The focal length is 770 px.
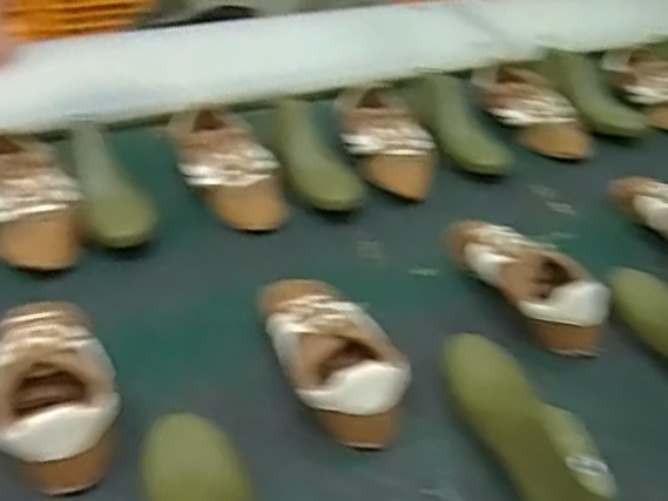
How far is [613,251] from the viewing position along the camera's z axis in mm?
929

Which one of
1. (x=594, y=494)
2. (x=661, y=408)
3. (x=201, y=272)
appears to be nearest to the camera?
(x=594, y=494)

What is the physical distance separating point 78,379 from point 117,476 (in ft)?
0.308

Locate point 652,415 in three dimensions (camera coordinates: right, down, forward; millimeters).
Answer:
(308, 161, 728)

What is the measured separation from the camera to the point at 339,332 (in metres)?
0.716

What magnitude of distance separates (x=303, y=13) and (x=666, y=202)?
0.754 meters

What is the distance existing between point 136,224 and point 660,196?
62.8 cm

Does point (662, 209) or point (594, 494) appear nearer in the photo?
point (594, 494)

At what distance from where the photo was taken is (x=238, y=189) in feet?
3.118

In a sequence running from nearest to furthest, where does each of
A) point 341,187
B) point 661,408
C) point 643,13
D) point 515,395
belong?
point 515,395 → point 661,408 → point 341,187 → point 643,13

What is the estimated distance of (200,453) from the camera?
24.24 inches

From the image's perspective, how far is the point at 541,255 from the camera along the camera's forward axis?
0.799 metres

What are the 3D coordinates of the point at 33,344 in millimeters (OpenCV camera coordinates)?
(-261, 82, 690)

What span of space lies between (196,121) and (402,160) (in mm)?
270

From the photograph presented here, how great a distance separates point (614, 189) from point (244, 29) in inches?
26.90

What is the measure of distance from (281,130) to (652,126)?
0.567m

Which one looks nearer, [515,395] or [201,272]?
[515,395]

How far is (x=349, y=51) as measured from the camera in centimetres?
131.0

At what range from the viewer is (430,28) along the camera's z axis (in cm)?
137.7

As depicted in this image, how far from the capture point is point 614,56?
125.5 centimetres

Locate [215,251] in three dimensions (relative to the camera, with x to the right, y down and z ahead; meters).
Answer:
(-0.135, 0.001, 0.894)

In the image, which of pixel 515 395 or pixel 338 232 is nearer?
pixel 515 395

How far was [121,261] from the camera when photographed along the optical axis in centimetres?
87.5
